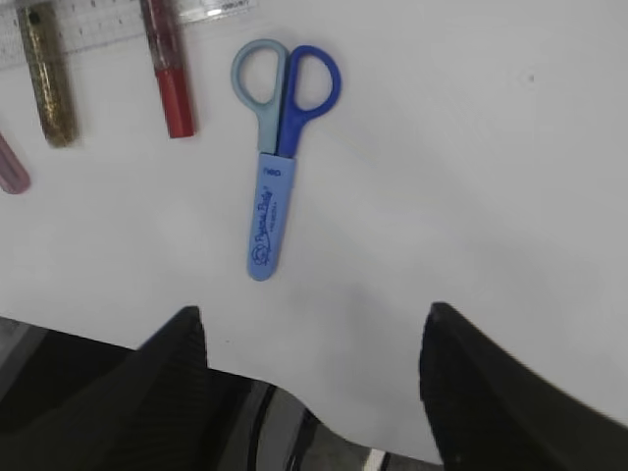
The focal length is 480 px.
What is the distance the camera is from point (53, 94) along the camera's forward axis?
9.43 inches

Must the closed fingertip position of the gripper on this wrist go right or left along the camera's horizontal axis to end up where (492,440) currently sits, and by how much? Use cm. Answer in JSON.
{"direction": "right", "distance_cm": 3.0}

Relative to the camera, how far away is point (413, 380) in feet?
0.90

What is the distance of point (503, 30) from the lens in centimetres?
23.0

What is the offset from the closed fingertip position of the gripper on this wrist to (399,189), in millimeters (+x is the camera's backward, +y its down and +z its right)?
(-129, -40, 45)

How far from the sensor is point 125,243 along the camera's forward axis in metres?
0.27

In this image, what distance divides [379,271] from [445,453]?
159 millimetres

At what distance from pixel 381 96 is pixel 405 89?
0.040 ft

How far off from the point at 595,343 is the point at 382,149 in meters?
0.16

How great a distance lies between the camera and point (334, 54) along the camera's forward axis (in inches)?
9.34

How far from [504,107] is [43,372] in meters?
0.52

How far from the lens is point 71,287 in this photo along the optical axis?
0.896 ft

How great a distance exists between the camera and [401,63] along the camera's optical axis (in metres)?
0.24

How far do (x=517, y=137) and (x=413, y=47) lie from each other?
0.07m

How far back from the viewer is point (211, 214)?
0.26 meters

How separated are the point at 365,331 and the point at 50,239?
0.18m

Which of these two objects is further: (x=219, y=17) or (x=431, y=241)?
(x=431, y=241)

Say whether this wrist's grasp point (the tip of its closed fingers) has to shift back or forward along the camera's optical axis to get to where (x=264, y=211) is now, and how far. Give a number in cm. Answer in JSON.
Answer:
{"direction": "forward", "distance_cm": 12.9}

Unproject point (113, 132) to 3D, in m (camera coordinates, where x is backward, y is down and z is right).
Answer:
(-0.252, -0.044, -0.106)

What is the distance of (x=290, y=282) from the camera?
0.870ft

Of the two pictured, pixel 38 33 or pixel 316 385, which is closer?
pixel 38 33

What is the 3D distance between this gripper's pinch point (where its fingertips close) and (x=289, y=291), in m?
0.15

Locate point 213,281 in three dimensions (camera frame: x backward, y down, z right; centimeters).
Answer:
(-26.8, 3.6, -5.7)

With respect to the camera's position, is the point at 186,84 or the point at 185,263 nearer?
the point at 186,84

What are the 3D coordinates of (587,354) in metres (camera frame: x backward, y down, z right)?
(-0.264, 0.075, 0.148)
